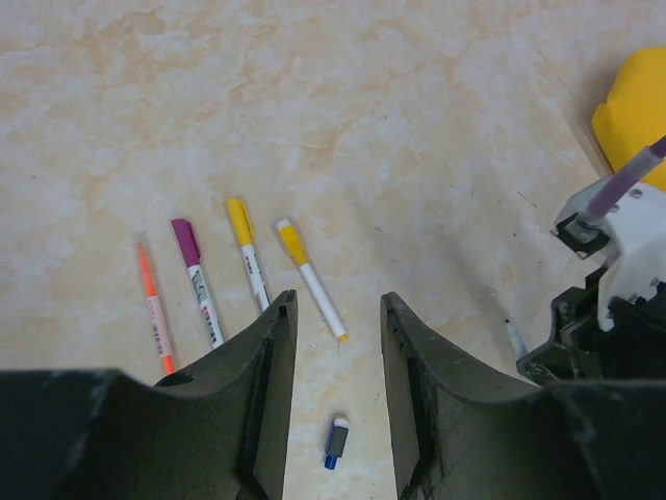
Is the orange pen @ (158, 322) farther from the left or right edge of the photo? right
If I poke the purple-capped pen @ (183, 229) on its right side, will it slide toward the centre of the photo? no
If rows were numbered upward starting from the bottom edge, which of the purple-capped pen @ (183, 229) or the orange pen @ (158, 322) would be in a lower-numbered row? the orange pen
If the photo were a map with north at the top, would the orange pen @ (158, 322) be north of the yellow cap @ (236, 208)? no
